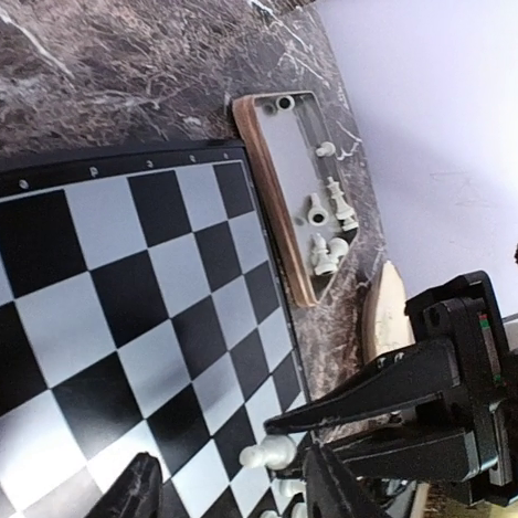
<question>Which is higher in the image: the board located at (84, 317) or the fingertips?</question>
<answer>In the image, the board located at (84, 317) appears higher than the fingertips.</answer>
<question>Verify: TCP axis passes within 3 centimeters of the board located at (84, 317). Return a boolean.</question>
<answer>false</answer>
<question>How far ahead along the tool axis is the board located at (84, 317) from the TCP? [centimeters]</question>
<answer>In the pointing direction, the distance still to close between the jaws and the board located at (84, 317) is 4.7 centimeters.</answer>
